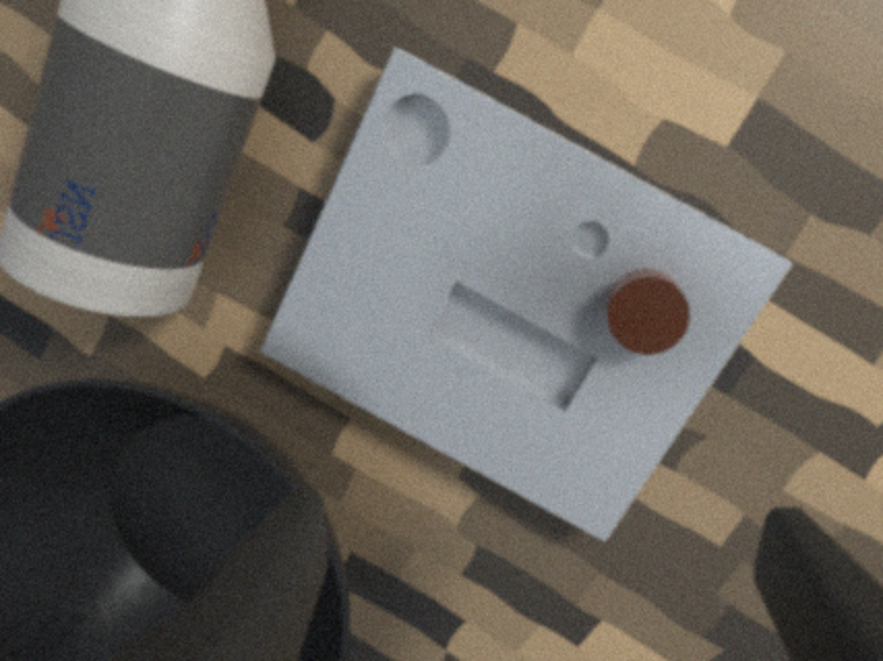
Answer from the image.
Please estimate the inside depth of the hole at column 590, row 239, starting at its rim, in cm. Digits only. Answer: 0.4
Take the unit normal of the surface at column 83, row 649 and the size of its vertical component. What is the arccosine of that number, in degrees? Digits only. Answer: 58
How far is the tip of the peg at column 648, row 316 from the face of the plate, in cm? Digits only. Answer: 1.2
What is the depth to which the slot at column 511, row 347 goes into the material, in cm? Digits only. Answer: 0.8
